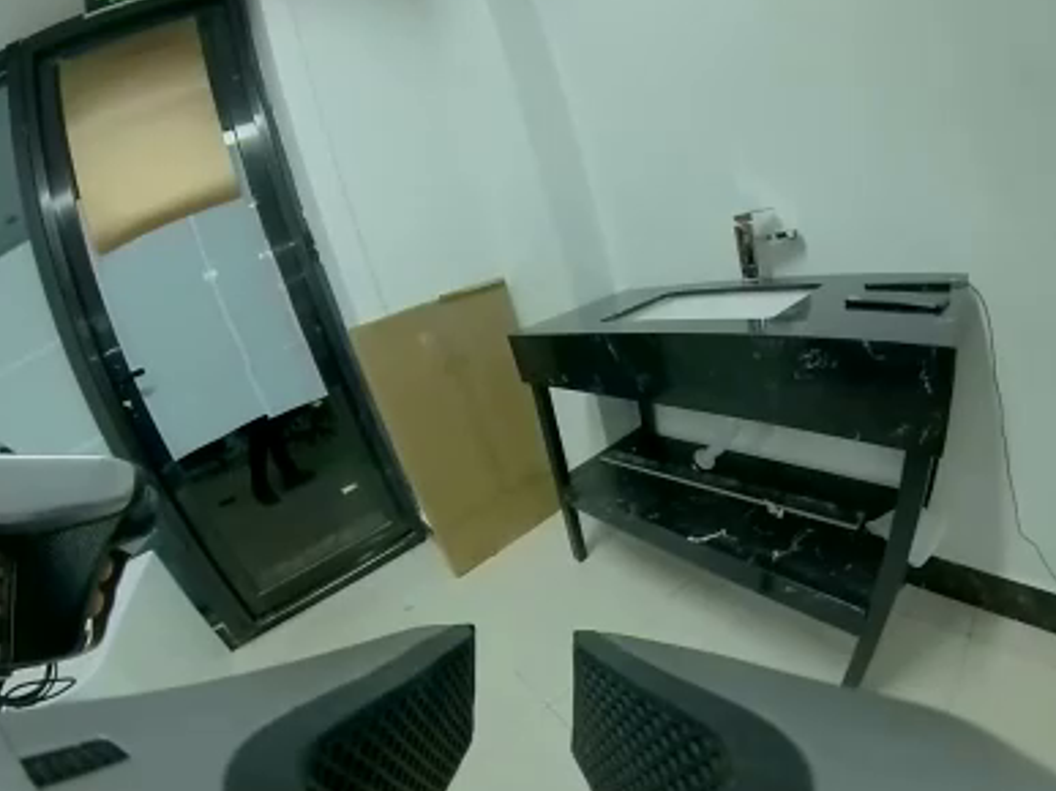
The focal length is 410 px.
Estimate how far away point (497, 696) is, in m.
1.031
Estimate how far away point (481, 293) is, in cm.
144.9
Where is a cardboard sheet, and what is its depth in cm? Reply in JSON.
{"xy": [440, 372], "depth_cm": 141.5}
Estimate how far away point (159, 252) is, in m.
1.105
